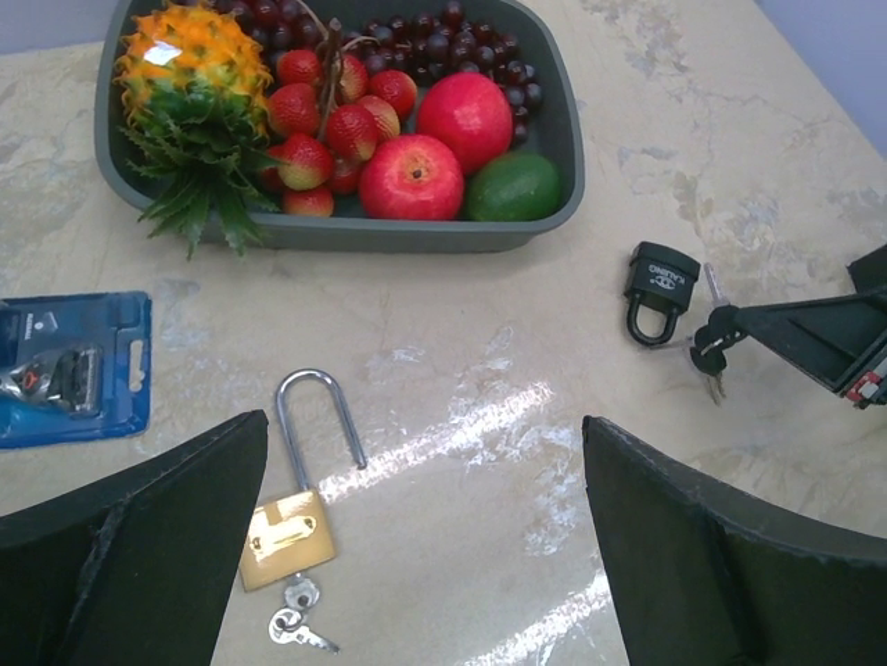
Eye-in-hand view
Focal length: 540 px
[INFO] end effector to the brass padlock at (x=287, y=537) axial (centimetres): 4.9
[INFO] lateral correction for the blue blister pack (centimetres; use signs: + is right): -23.7
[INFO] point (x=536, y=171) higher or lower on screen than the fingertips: higher
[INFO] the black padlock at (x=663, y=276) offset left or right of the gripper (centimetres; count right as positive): +18.7
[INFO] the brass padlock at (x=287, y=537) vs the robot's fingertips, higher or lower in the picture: lower
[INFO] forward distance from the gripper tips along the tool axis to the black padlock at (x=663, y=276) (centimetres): 25.8
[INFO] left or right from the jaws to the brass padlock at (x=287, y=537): left
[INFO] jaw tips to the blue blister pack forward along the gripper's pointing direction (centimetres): 14.6
